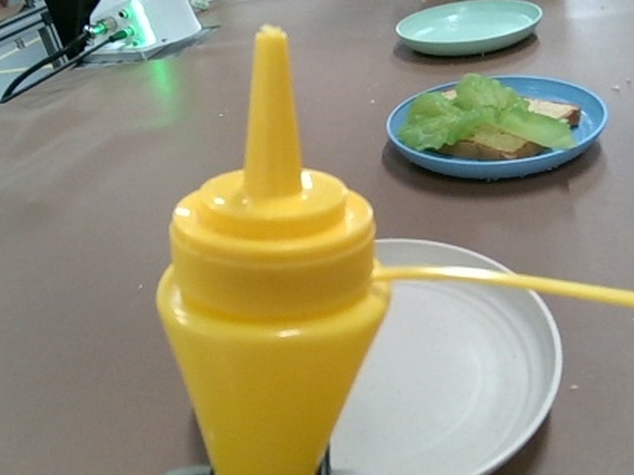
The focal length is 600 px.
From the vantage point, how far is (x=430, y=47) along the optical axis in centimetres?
79.0

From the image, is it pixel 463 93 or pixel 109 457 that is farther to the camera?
pixel 463 93

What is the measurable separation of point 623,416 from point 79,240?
447mm

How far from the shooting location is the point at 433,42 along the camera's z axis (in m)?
0.772

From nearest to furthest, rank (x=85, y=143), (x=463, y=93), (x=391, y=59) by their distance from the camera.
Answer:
1. (x=463, y=93)
2. (x=85, y=143)
3. (x=391, y=59)

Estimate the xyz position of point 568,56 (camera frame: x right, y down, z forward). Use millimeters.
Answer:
(308, -222, 724)

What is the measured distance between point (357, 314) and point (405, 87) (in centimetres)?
65.5

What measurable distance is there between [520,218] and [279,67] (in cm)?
39.2

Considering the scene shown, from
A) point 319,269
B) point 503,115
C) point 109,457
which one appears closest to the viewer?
point 319,269

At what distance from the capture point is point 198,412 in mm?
113

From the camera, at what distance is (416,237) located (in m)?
0.454

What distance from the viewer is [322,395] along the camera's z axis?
0.353ft

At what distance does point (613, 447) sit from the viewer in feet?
0.920

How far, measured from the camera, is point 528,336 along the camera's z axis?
33.2 cm

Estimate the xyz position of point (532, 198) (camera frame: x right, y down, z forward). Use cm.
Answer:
(17.2, -3.1, 47.3)

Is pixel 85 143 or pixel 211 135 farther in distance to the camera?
pixel 85 143

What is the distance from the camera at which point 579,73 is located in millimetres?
672

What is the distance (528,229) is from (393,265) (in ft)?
0.369

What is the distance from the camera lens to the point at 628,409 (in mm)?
297

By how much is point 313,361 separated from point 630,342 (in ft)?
0.958

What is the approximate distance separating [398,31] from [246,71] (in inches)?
8.95

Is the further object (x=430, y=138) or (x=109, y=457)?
(x=430, y=138)

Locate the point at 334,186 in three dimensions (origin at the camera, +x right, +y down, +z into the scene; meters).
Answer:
(0.003, -0.009, 0.105)
